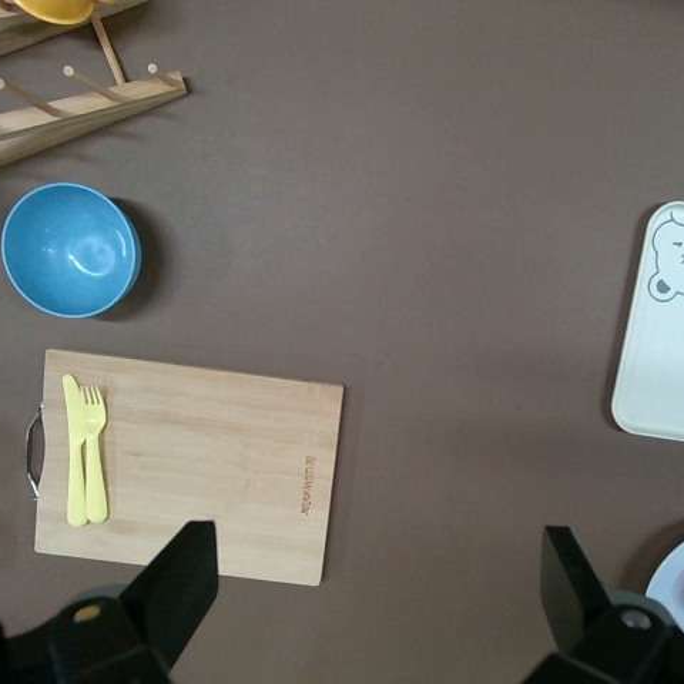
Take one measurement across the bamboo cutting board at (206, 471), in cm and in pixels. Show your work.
Physical size ≈ 32.8 cm
Opposite edges: (44, 451), (333, 487)
Size in pixels = √((333 - 44)² + (487 - 451)²) = 291 px
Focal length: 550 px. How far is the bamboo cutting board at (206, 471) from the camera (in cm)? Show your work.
Depth = focal length × physical size / size in pixels = 550 × 32.8 / 291 = 62.0 cm
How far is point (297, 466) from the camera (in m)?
0.624
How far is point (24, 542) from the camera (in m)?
0.636
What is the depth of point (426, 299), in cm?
62.0
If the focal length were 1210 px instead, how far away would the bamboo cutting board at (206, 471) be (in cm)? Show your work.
Depth = focal length × physical size / size in pixels = 1210 × 32.8 / 291 = 136.4 cm
